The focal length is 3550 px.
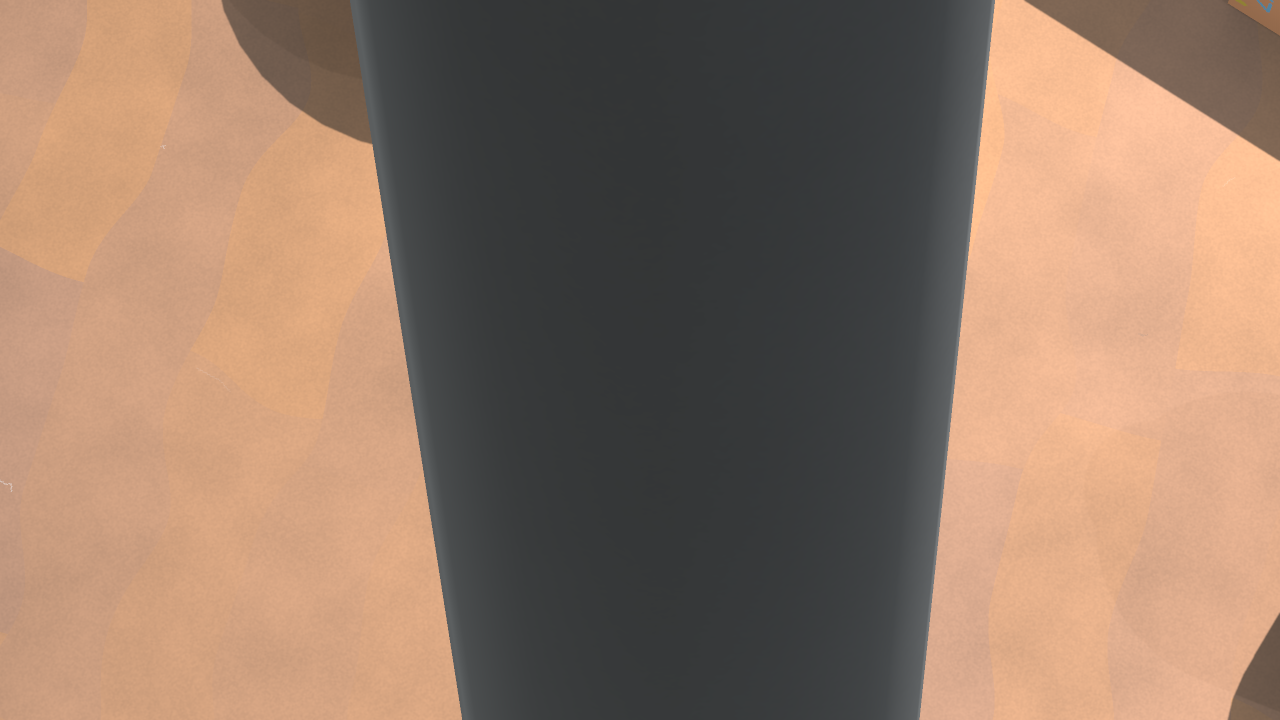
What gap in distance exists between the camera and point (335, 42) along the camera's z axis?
90.4 cm

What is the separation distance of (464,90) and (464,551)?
0.075 metres

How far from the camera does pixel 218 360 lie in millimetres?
873

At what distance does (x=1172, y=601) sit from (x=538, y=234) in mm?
630

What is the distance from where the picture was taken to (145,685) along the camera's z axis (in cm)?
84.3

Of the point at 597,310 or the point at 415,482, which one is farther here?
the point at 415,482

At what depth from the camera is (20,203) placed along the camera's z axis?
2.912 feet

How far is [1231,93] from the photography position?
90.1cm

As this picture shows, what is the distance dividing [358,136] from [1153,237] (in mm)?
201

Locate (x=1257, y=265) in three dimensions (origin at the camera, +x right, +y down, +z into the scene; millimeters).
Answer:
(154, -24, 883)

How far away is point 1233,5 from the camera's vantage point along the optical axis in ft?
2.979

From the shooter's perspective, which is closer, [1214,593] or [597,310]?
[597,310]

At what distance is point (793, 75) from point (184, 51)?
69.5cm

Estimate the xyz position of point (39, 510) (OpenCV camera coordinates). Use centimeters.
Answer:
(-14.5, 3.6, 85.8)

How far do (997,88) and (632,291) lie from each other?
0.668 meters

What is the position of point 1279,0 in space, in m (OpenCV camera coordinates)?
(0.161, -0.090, 0.892)

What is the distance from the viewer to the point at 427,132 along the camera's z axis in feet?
0.784

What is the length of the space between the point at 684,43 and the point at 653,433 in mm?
48

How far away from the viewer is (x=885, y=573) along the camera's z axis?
0.962 feet

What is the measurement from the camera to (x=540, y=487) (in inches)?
10.70
